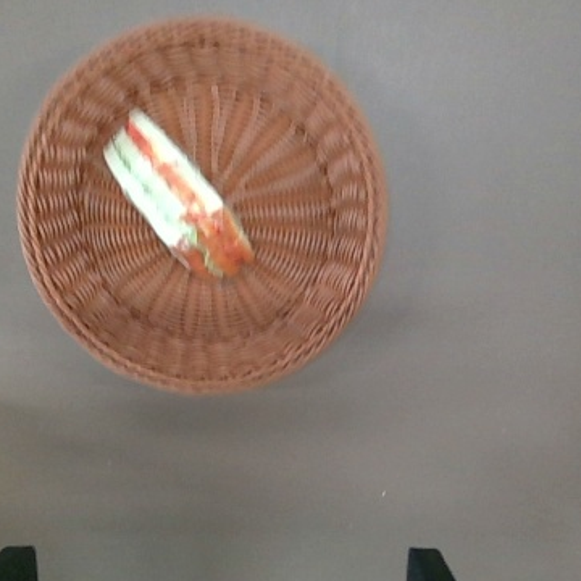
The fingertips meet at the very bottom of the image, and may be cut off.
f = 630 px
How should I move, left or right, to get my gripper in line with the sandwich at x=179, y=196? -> left
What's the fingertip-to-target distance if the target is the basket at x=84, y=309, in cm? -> 40.9
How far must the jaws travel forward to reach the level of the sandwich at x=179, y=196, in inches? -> 12.3
